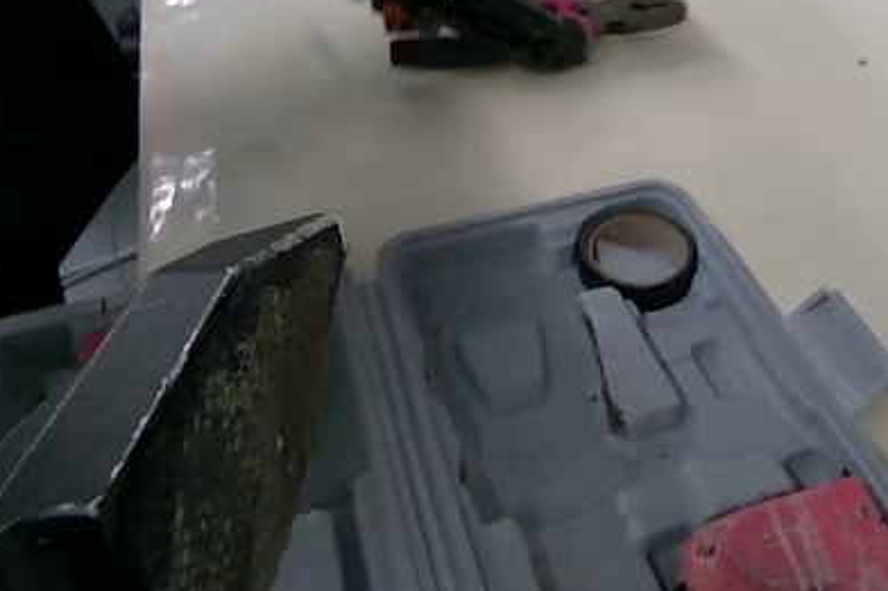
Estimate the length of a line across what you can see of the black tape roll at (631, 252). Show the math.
True size ~ 4.6 cm
Edge pixels: (579, 231), (694, 278)
Size in the image = sqrt((694 - 579)**2 + (278 - 231)**2) = 124 px
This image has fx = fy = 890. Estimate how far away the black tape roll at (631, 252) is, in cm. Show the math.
Depth = focal length * true size / size in the image = 890 * 4.6 / 124 = 33.0 cm
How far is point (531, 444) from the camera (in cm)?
25.8
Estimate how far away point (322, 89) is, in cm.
40.8
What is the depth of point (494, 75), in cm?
42.2
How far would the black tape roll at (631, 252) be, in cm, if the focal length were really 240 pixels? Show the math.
Depth = focal length * true size / size in the image = 240 * 4.6 / 124 = 8.9 cm
